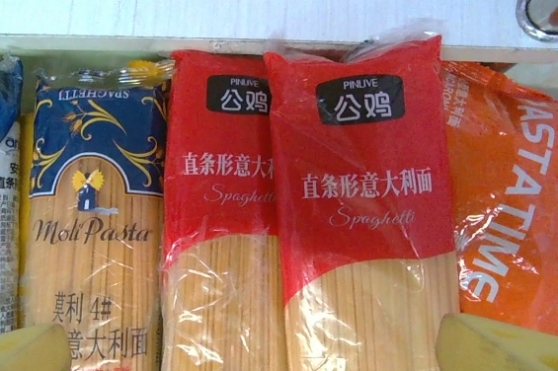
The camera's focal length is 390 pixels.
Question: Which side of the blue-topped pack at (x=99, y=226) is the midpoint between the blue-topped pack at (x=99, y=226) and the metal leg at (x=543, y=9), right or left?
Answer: Right.

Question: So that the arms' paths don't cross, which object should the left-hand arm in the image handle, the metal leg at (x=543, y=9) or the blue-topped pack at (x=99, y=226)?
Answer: The blue-topped pack.

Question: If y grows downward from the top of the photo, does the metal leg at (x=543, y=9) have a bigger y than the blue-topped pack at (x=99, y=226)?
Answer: No.

